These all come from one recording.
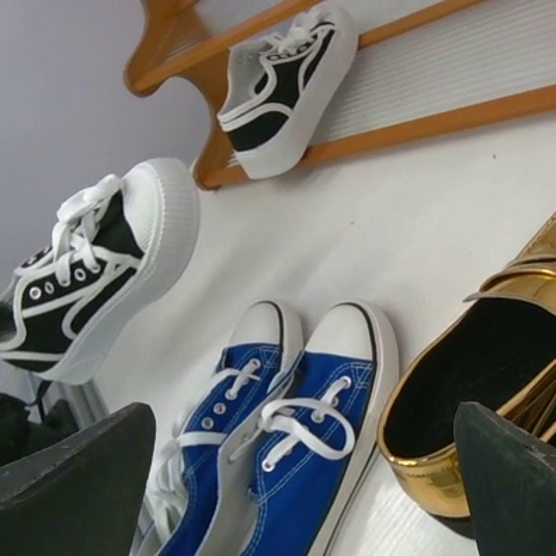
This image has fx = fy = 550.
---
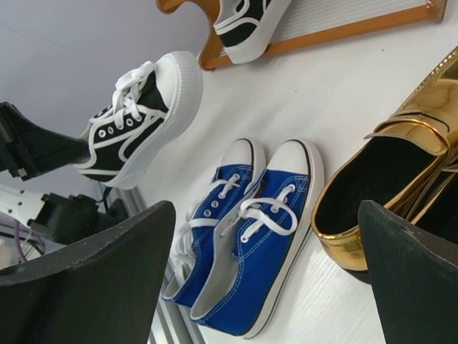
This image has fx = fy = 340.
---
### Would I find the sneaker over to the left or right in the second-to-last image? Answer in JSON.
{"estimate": "left"}

